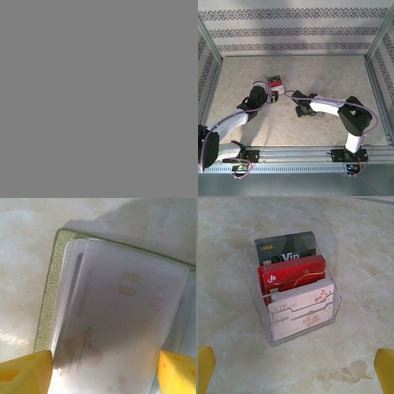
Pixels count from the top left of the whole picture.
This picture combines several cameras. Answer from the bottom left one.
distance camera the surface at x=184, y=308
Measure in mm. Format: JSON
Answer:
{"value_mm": 91}
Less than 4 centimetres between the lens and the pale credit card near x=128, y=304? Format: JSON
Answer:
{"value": false}
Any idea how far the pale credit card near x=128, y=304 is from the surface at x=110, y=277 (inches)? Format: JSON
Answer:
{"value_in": 0.7}
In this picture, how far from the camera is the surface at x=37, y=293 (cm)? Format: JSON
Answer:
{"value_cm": 9.5}
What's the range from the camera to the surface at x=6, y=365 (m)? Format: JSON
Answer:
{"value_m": 0.072}
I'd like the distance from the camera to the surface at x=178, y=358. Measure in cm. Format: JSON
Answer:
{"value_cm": 7.8}
